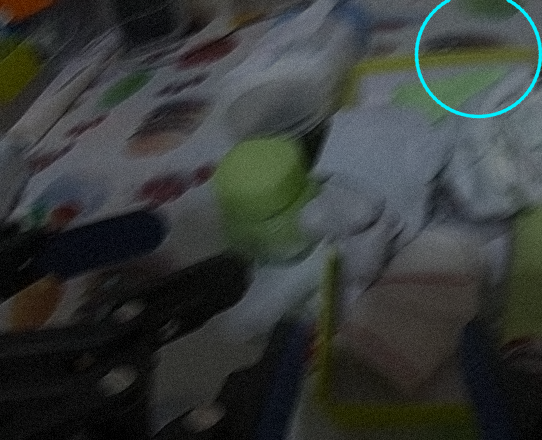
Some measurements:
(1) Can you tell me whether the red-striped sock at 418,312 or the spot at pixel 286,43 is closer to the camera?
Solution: the red-striped sock at 418,312
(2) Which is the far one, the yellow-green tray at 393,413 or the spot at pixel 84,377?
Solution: the yellow-green tray at 393,413
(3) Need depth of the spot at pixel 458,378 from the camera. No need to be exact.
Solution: 17 cm
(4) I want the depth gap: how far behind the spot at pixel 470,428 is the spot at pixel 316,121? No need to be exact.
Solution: 10 cm
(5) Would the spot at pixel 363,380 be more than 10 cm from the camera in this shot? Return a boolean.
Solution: true
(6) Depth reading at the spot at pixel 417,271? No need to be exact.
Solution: 18 cm
